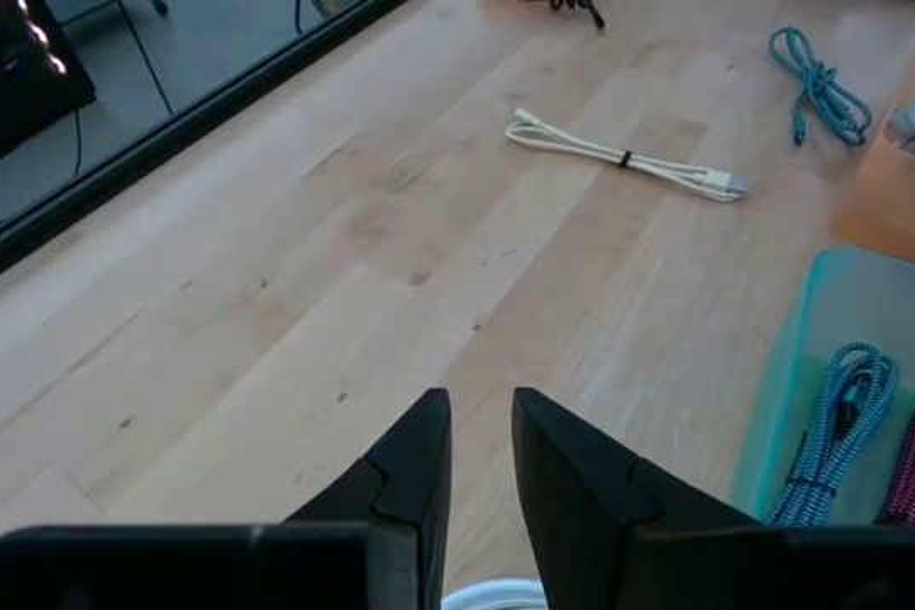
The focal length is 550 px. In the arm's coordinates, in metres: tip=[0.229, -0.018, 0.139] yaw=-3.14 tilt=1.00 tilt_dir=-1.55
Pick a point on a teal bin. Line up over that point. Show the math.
Teal bin: pixel (883, 302)
Spot straight below the gripper: (462, 580)
Error right in the picture ≈ 0.242 m
Error up in the picture ≈ 0.139 m
Picture right, in the arm's axes = (cos(yaw), sin(yaw)) = (cos(-3.14), sin(-3.14)) = (-1.000, -0.002)
Picture up, in the arm's axes = (-sin(yaw), cos(yaw)) = (0.002, -1.000)
Move = error right × picture right + error up × picture up = 0.242 × (-1.000, -0.002) + 0.139 × (0.002, -1.000) = (-0.242, -0.139) m
New position = tip + move = (0.229, -0.018) + (-0.242, -0.139) = (-0.013, -0.157) m
Distance to move = √((-0.242)² + (-0.139)²) = 0.279 m
Lined up before moving (within 0.02 m)? 0.279 ≥ 0.02, so no
